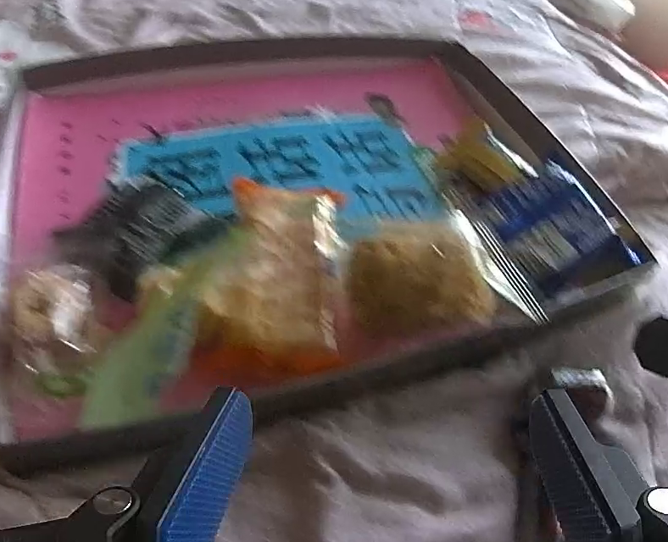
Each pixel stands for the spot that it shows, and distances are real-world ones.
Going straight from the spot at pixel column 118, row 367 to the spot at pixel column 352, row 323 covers 8 cm.
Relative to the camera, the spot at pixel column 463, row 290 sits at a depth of 18 cm.
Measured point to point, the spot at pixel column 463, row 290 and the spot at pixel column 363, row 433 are 6 cm apart.
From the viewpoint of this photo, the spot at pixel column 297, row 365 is 18 cm away.
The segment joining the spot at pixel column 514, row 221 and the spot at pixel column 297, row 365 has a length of 12 cm.
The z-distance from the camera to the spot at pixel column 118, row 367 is 14 cm.
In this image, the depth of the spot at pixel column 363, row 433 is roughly 18 cm.
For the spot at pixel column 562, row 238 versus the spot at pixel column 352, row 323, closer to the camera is the spot at pixel column 352, row 323.
